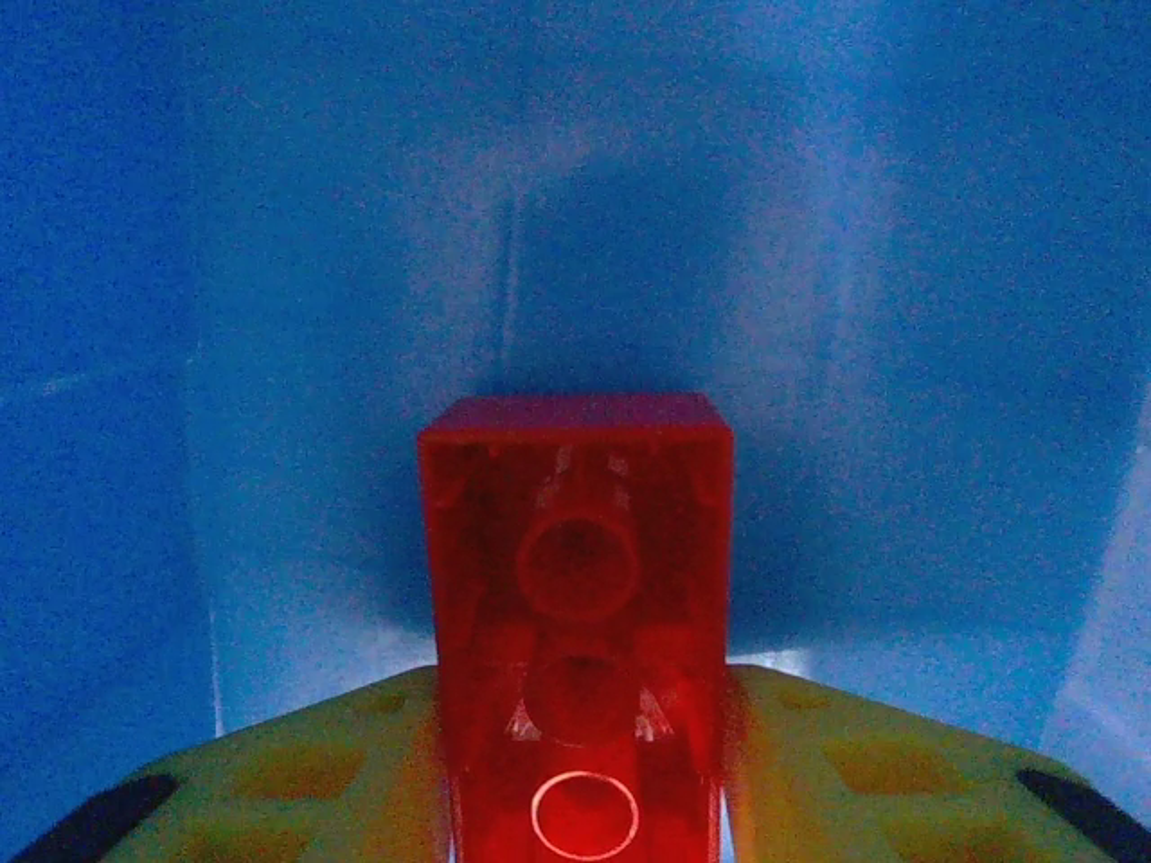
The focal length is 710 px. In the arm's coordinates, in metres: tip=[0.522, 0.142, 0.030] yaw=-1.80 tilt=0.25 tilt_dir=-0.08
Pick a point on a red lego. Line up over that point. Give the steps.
Red lego: pixel (576, 594)
Where the gripper would land: (588, 700)
Gap right in the image ≈ 0.000 m
Gap up in the image ≈ 0.018 m
Image right, in the arm's axes = (cos(yaw), sin(yaw)) = (cos(-1.80), sin(-1.80)) = (-0.227, -0.974)
Image up, in the arm's axes = (-sin(yaw), cos(yaw)) = (0.974, -0.227)
Move = gap right × image right + gap up × image up = 0.000 × (-0.227, -0.974) + 0.018 × (0.974, -0.227) = (0.018, -0.004) m
Goal = tip + move = (0.522, 0.142) + (0.018, -0.004) = (0.540, 0.138) m
Length of the move = √(0.018² + (-0.004)²) = 0.018 m
Lined up already (within 0.02 m)? 0.018 < 0.02, so yes
